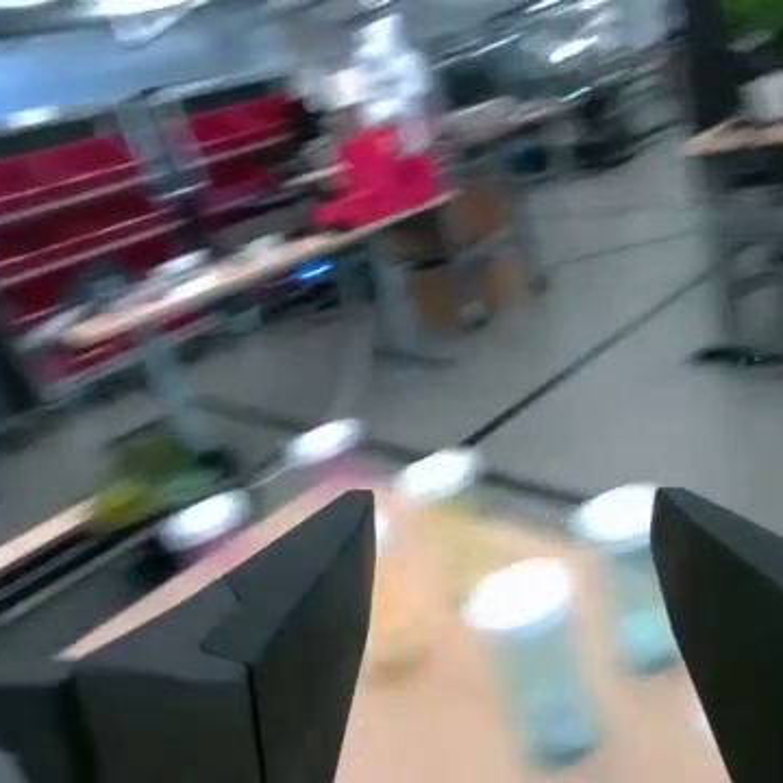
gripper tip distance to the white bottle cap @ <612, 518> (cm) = 12.7
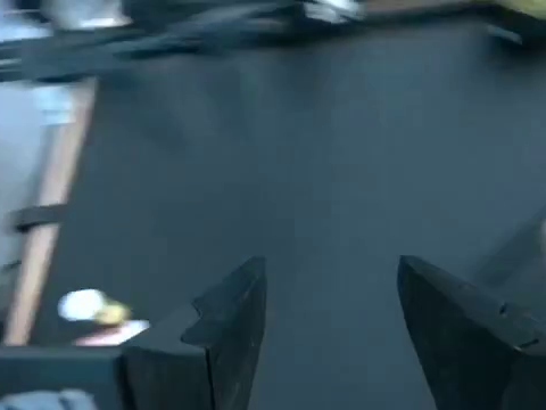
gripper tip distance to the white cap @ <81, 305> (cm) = 33.7
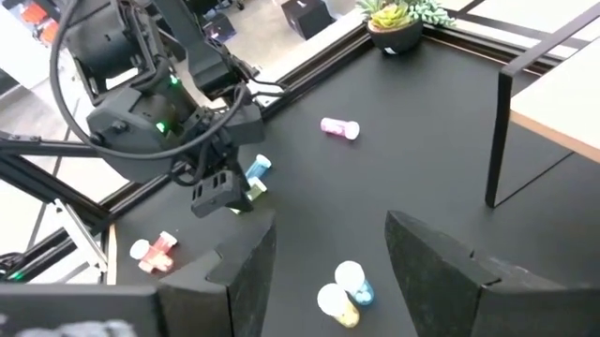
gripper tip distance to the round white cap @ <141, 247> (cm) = 41.7
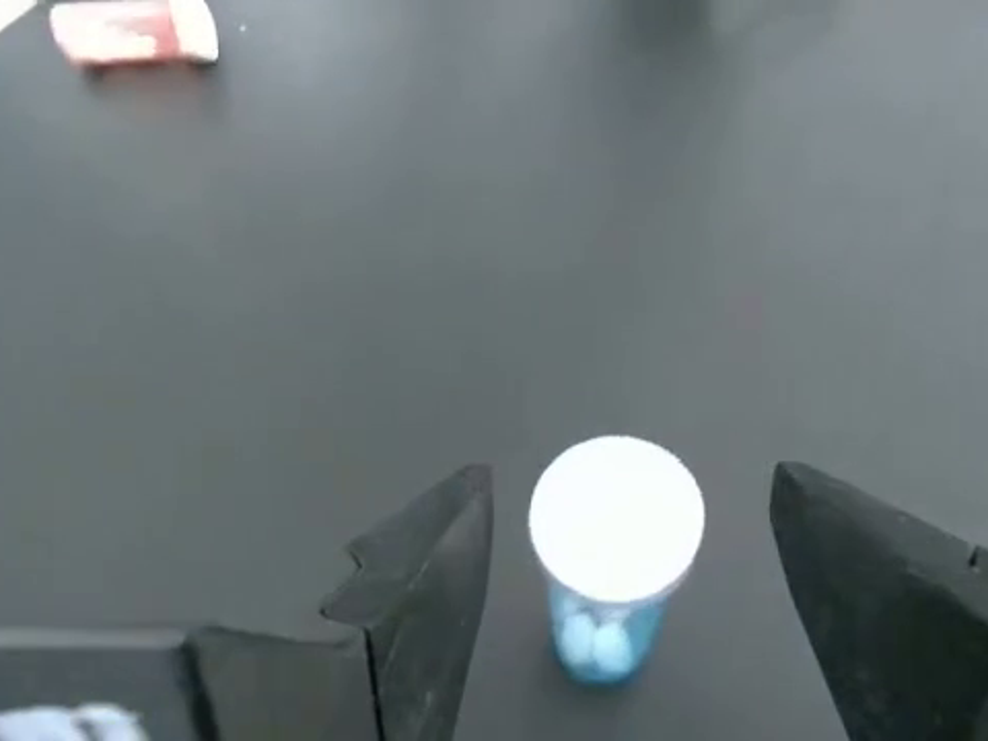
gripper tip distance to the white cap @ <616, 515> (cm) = 0.7
